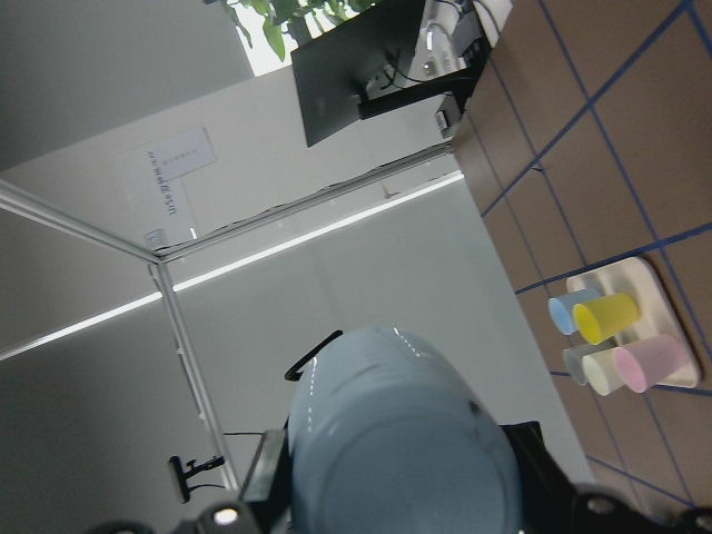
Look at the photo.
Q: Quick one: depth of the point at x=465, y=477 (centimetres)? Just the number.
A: 13.4
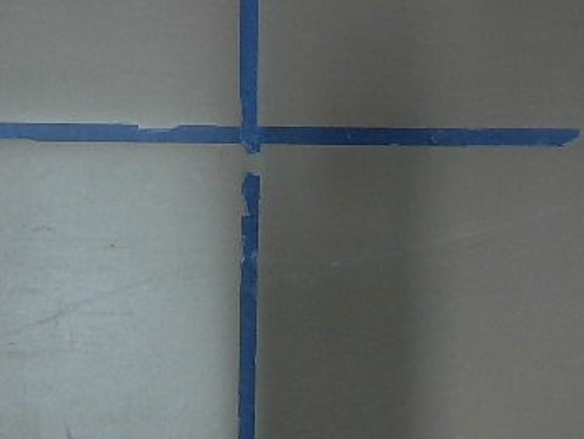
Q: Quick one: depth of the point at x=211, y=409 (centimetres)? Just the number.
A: 46.6
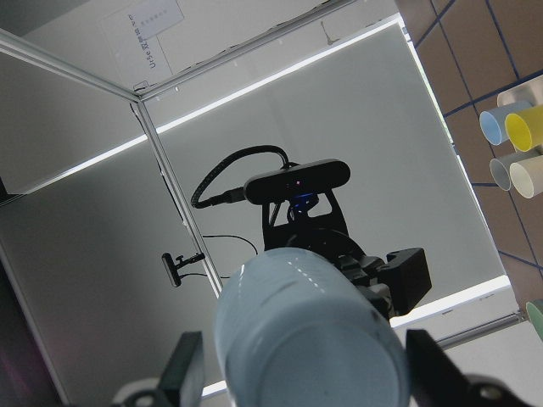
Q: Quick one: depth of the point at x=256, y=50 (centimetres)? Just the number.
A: 136.5
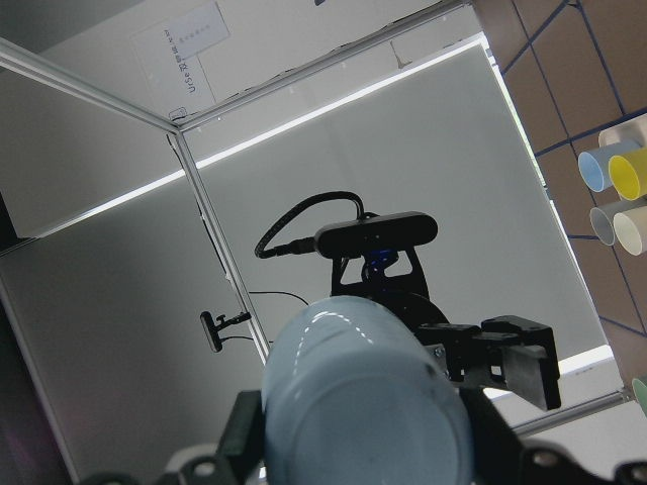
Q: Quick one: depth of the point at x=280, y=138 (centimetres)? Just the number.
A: 254.3
